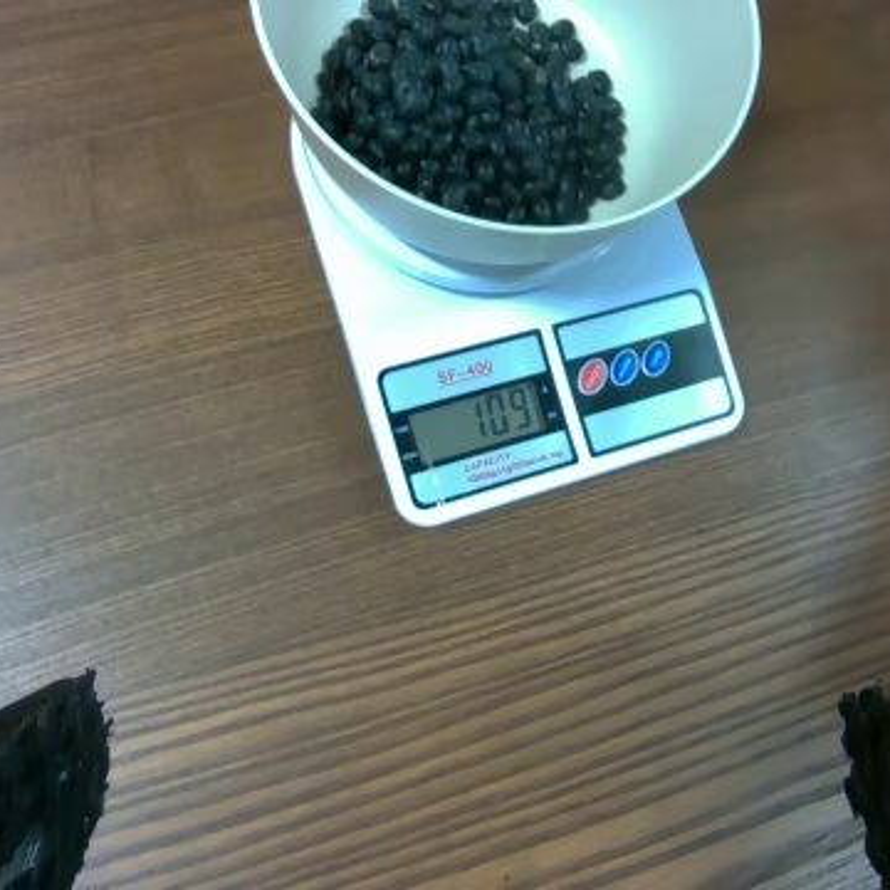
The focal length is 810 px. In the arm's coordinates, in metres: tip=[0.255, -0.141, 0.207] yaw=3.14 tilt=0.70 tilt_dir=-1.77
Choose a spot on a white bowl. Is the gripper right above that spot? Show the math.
White bowl: pixel (673, 48)
Going straight down, the gripper lands at: (400, 662)
Offset right in the image ≈ 0.094 m
Offset up in the image ≈ 0.231 m
Image right, in the arm's axes = (cos(yaw), sin(yaw)) = (cos(3.14), sin(3.14)) = (-1.000, 0.002)
Image up, in the arm's axes = (-sin(yaw), cos(yaw)) = (-0.002, -1.000)
Move = offset right × image right + offset up × image up = 0.094 × (-1.000, 0.002) + 0.231 × (-0.002, -1.000) = (-0.094, -0.231) m
Target = tip + move = (0.255, -0.141) + (-0.094, -0.231) = (0.161, -0.372) m
Distance to move = √((-0.094)² + (-0.231)²) = 0.249 m
Lined up (within 0.02 m)? 0.249 ≥ 0.02, so no
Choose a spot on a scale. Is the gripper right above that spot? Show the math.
Scale: pixel (547, 372)
Going straight down, the gripper lands at: (400, 662)
Offset right in the image ≈ 0.054 m
Offset up in the image ≈ 0.112 m
Image right, in the arm's axes = (cos(yaw), sin(yaw)) = (cos(3.14), sin(3.14)) = (-1.000, 0.002)
Image up, in the arm's axes = (-sin(yaw), cos(yaw)) = (-0.002, -1.000)
Move = offset right × image right + offset up × image up = 0.054 × (-1.000, 0.002) + 0.112 × (-0.002, -1.000) = (-0.054, -0.112) m
Target = tip + move = (0.255, -0.141) + (-0.054, -0.112) = (0.201, -0.253) m
Distance to move = √((-0.054)² + (-0.112)²) = 0.124 m
Lined up (within 0.02 m)? 0.124 ≥ 0.02, so no
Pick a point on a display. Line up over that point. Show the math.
Display: pixel (498, 416)
Going straight down, the gripper lands at: (400, 662)
Offset right in the image ≈ 0.034 m
Offset up in the image ≈ 0.093 m
Image right, in the arm's axes = (cos(yaw), sin(yaw)) = (cos(3.14), sin(3.14)) = (-1.000, 0.002)
Image up, in the arm's axes = (-sin(yaw), cos(yaw)) = (-0.002, -1.000)
Move = offset right × image right + offset up × image up = 0.034 × (-1.000, 0.002) + 0.093 × (-0.002, -1.000) = (-0.034, -0.093) m
Target = tip + move = (0.255, -0.141) + (-0.034, -0.093) = (0.221, -0.234) m
Distance to move = √((-0.034)² + (-0.093)²) = 0.099 m
Lined up before moving (within 0.02 m)? 0.099 ≥ 0.02, so no
